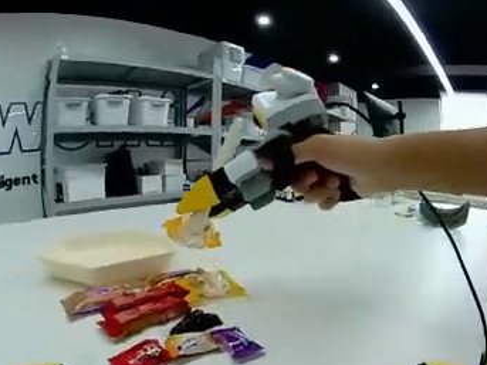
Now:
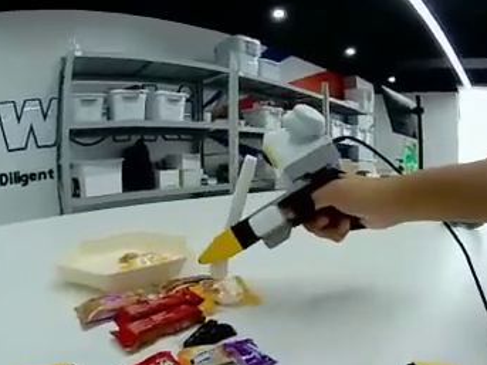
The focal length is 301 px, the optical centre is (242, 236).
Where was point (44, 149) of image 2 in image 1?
[28, 154]
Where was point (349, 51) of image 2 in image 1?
[333, 58]
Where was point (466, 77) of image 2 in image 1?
[449, 83]
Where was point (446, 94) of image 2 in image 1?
[428, 100]
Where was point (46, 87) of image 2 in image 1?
[31, 90]
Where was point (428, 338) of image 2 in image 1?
[417, 330]
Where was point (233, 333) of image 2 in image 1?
[219, 322]
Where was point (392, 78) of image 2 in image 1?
[375, 85]
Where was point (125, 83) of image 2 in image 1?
[110, 88]
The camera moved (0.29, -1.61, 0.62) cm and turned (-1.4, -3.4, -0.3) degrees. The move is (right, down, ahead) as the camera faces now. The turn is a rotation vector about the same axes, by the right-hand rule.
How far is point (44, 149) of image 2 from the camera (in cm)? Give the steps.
Same point in image 1: (28, 154)
Lens distortion: too large to triangulate
Depth ≈ 214.1 cm
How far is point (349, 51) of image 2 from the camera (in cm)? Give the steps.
Same point in image 1: (333, 58)
Lens distortion: too large to triangulate
Depth ≈ 384.5 cm
